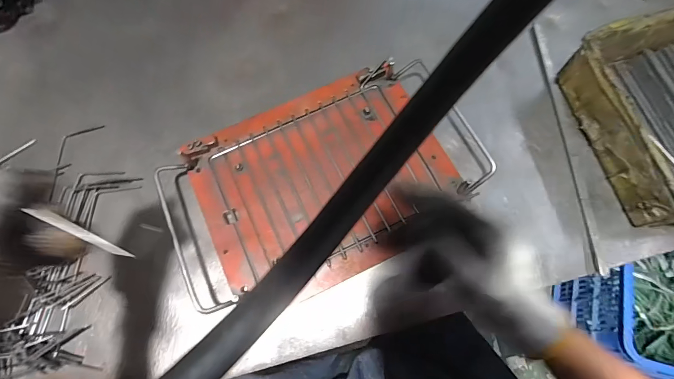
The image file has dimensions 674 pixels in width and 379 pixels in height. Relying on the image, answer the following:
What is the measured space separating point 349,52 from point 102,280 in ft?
1.435

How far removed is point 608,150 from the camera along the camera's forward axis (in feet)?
1.370

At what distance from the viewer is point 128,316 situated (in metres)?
0.391

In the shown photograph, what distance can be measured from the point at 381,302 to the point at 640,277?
0.955 m

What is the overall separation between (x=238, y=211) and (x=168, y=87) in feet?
0.759

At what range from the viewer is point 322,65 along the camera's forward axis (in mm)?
497

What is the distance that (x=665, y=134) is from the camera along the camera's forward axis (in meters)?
0.435

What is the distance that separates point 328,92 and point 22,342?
0.454 m

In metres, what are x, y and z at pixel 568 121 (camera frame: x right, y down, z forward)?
(0.305, -0.089, 0.453)

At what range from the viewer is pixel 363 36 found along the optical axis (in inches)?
20.65

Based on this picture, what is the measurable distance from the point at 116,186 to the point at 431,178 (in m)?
0.400

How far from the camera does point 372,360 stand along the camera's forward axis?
50.4cm

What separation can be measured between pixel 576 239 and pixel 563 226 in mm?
20

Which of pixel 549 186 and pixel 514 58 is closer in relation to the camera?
pixel 549 186

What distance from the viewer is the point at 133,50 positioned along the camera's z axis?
0.518 m

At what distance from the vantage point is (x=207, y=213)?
16.48 inches

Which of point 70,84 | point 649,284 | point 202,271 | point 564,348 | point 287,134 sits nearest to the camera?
point 564,348

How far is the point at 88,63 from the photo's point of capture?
51.1 centimetres

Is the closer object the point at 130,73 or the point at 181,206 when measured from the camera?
the point at 181,206

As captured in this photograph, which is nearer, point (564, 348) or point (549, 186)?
point (564, 348)

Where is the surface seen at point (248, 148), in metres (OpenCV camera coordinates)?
(-0.114, -0.052, 0.443)

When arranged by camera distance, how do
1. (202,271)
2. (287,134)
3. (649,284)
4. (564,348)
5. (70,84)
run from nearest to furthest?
(564,348) → (202,271) → (287,134) → (70,84) → (649,284)

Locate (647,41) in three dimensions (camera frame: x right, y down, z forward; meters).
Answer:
(0.408, -0.193, 0.451)
